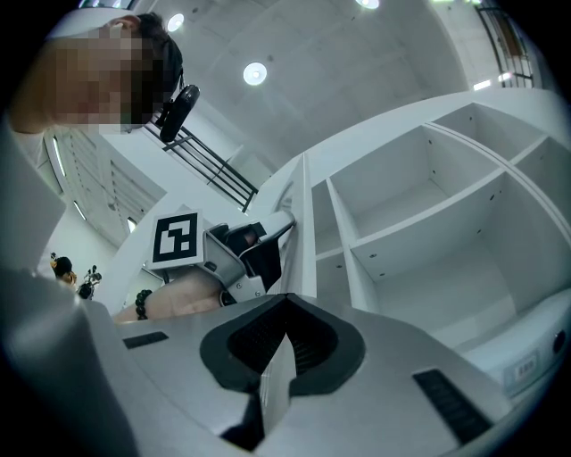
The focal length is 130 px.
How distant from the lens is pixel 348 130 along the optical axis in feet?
4.11

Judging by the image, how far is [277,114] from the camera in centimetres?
309.5

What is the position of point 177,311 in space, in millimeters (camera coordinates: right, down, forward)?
(-115, 86, 107)

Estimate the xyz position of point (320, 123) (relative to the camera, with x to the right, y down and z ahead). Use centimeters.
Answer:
(98.1, -302.6, 321.4)

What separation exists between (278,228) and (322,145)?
173.5cm

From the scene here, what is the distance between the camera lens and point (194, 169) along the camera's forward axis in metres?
1.66

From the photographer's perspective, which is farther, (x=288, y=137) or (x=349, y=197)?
(x=288, y=137)

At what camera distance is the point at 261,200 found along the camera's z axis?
1851 mm

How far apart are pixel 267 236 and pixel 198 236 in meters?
0.08

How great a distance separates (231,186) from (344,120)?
3.63 metres

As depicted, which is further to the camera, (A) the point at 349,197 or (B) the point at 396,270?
(A) the point at 349,197

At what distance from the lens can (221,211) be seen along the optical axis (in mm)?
1589

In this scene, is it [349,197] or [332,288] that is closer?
[332,288]

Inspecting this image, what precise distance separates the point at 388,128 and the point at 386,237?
1162mm

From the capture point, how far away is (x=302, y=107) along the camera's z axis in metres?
2.93

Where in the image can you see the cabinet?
[419, 223]

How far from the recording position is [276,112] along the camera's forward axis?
3.04 m

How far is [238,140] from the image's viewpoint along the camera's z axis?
2968 millimetres
